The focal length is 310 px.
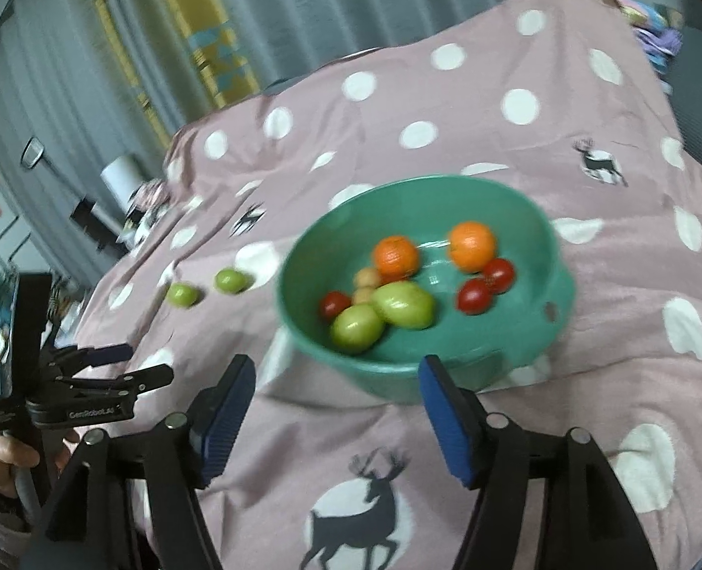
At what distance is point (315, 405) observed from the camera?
214 mm

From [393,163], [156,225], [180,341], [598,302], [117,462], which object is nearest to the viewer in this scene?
[117,462]

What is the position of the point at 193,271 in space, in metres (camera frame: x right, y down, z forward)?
(-0.238, -0.020, 0.419)

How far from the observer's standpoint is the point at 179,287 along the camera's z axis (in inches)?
14.84

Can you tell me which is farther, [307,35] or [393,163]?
[307,35]

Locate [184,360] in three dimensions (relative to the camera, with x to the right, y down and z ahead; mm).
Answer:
(-195, 90, 313)

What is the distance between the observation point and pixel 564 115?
1.146 ft

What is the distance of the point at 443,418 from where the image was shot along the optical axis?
0.08 metres

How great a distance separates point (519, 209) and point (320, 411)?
0.688 feet

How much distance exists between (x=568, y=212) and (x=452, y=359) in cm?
27.6

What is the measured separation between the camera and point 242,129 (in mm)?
634

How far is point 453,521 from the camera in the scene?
0.13 meters

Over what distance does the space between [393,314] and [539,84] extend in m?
0.48

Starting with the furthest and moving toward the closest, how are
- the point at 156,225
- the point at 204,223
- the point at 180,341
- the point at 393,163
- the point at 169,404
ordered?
the point at 156,225
the point at 204,223
the point at 393,163
the point at 180,341
the point at 169,404

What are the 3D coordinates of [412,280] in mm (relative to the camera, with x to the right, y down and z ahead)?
(58, -5, 285)

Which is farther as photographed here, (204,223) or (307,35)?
(307,35)

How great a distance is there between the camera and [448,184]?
264mm

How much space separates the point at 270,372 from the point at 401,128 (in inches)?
19.86

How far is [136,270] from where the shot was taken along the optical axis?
0.56m

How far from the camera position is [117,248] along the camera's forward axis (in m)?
1.25

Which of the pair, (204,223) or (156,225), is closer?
(204,223)

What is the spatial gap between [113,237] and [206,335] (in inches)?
55.39

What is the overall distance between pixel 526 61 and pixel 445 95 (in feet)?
0.59
